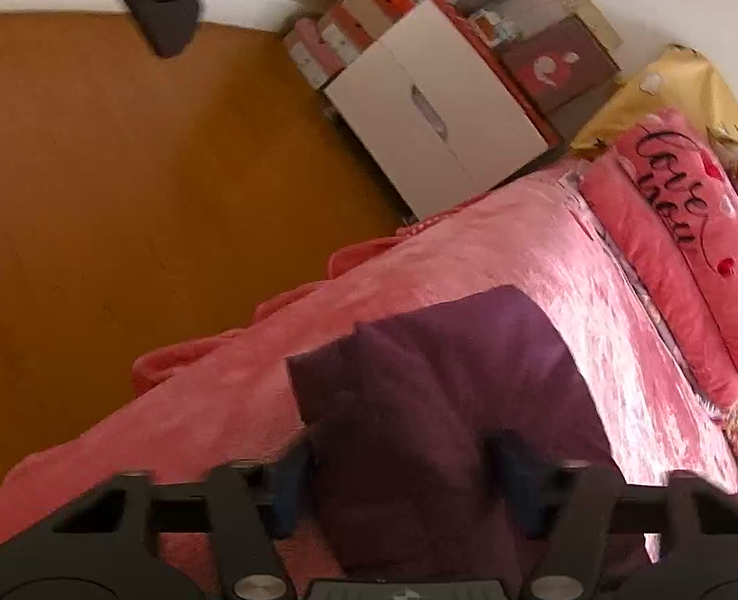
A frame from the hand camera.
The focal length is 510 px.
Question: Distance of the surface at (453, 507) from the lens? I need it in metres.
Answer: The distance from the camera to the surface at (453, 507) is 0.117 metres.

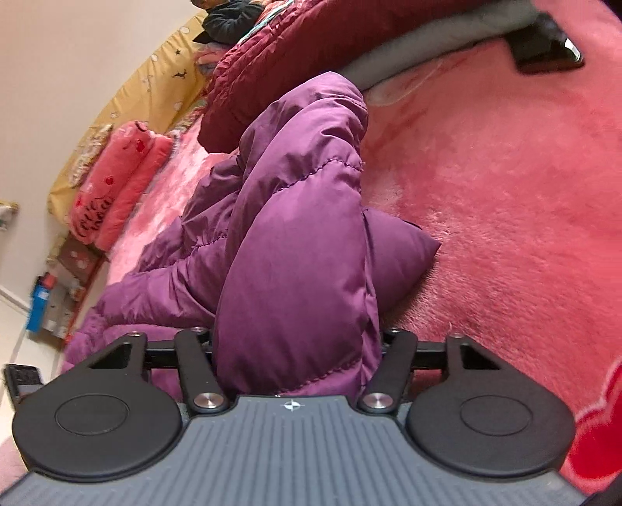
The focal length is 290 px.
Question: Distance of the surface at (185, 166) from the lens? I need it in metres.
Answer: The distance from the camera to the surface at (185, 166) is 0.911 metres.

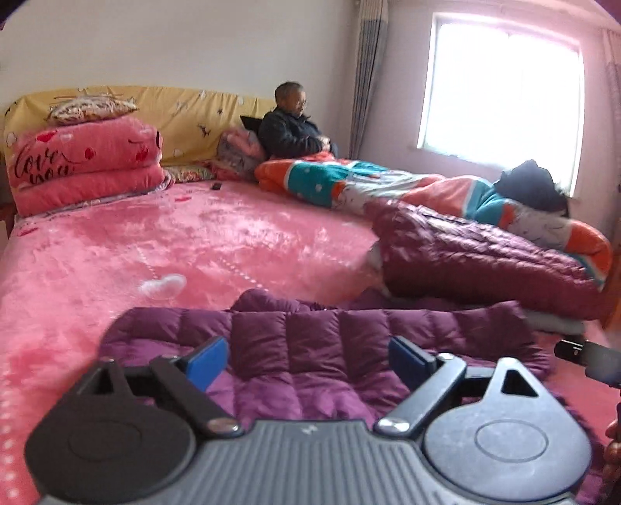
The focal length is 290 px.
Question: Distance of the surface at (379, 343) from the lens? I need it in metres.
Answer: The distance from the camera to the surface at (379, 343) is 0.245 metres.

